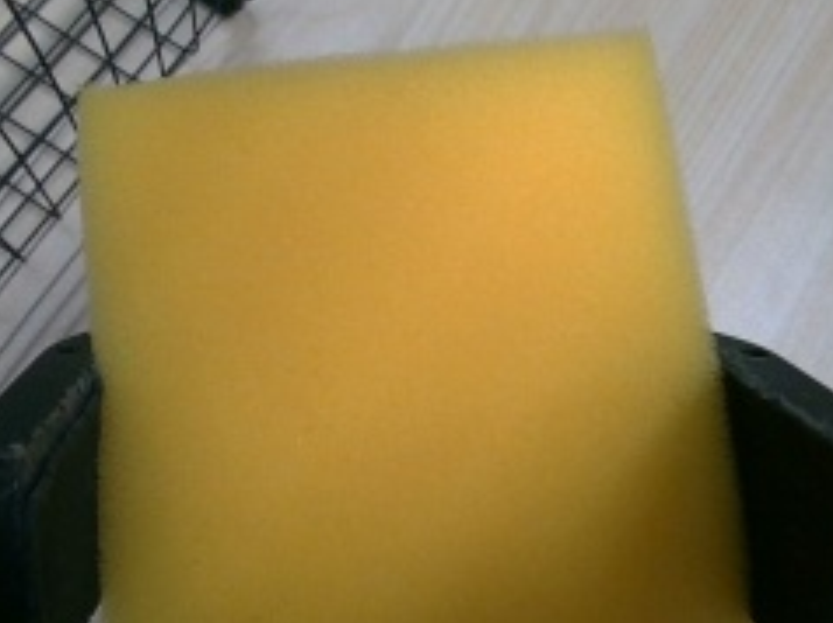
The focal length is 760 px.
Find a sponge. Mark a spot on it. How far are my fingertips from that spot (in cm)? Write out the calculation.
Where the fingertips would meet: at (397, 372), depth ≈ 11.4 cm
Sponge: at (421, 533), depth ≈ 8.1 cm
Forward = object depth - fingertip depth = 8.1 - 11.4 = -3.3 cm
Right of the fingertips ≈ 0.0 cm
Down from the fingertips ≈ 1.5 cm
Total distance = √(forward² + right² + down²) = √((-3.3)² + 0.0² + 1.5²) = 3.6 cm
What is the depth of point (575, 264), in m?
0.086
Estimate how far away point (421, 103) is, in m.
0.089
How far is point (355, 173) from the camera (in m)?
0.087
